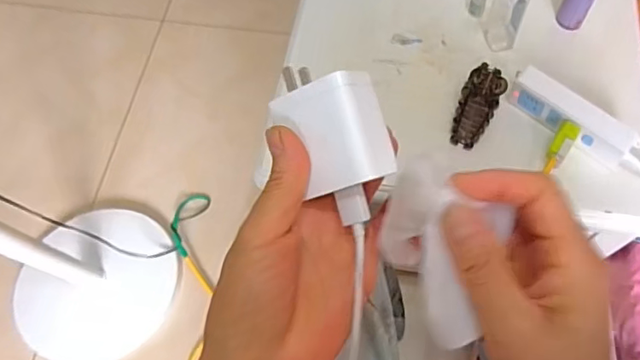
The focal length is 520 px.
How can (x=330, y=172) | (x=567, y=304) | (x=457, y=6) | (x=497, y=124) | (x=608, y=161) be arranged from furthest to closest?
1. (x=457, y=6)
2. (x=497, y=124)
3. (x=608, y=161)
4. (x=330, y=172)
5. (x=567, y=304)

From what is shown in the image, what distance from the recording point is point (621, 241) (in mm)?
636

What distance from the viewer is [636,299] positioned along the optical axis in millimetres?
629

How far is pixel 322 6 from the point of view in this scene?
0.69 metres

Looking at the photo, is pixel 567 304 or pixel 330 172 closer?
pixel 567 304

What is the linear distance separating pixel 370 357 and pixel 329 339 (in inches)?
11.22

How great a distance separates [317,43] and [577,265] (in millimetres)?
509

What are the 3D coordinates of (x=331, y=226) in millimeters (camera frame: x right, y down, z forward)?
(8, 25, 294)

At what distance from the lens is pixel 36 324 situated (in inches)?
42.00

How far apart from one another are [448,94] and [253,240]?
1.466ft

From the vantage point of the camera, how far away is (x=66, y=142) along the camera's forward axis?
119.6cm

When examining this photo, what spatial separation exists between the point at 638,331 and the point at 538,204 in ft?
1.74

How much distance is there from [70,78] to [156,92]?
17.4cm

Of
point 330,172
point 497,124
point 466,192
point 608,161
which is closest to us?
point 466,192

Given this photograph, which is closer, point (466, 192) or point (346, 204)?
point (466, 192)

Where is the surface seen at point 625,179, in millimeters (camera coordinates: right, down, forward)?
(350, 1, 548)

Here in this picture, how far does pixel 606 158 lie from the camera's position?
555 millimetres

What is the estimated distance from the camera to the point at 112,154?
1187 mm

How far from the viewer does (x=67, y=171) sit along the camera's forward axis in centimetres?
115.7

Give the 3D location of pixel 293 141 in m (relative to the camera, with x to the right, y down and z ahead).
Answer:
(-0.011, -0.020, 0.267)

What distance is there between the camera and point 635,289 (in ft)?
2.07

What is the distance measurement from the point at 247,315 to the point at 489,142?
0.44 meters

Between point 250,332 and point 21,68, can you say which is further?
point 21,68
